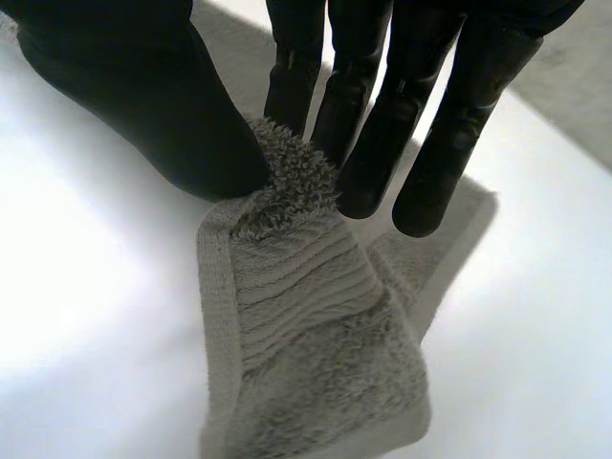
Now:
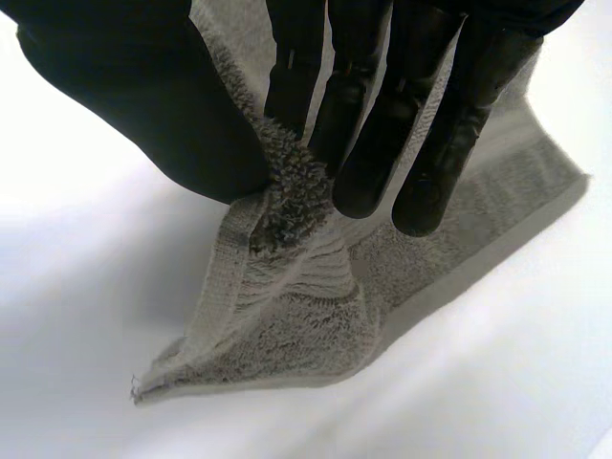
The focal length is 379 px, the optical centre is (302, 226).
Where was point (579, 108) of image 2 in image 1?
[491, 171]
